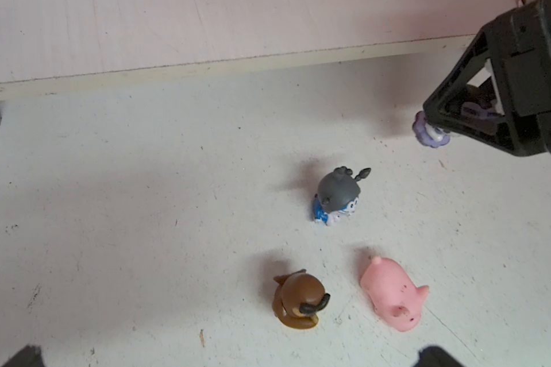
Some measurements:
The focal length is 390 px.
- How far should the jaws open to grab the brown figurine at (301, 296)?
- ~3.3cm
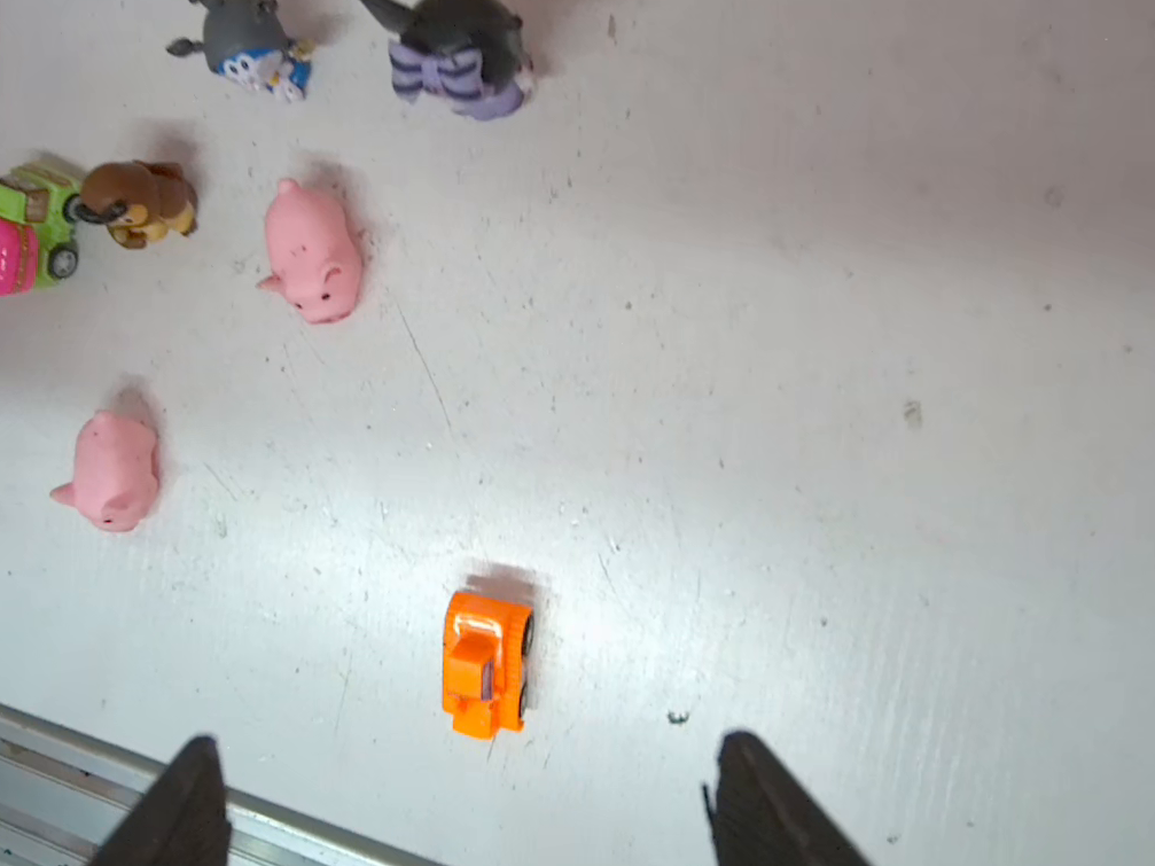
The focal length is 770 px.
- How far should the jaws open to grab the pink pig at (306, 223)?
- ~3.3cm
